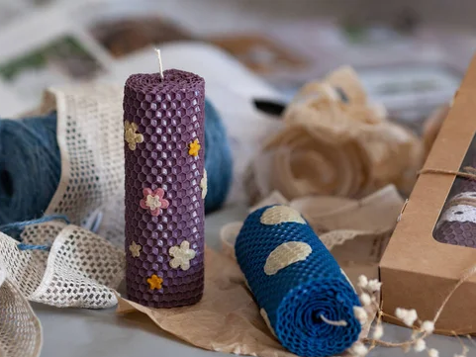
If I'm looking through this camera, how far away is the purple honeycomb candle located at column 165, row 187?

57.8 cm.

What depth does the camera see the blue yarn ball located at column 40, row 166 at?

67.0 cm.

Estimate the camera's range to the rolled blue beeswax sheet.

54.9 cm.

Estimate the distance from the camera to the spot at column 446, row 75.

100.4 cm.

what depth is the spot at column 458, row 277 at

56.0 cm.

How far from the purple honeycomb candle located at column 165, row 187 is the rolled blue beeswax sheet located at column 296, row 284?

8.5 cm.

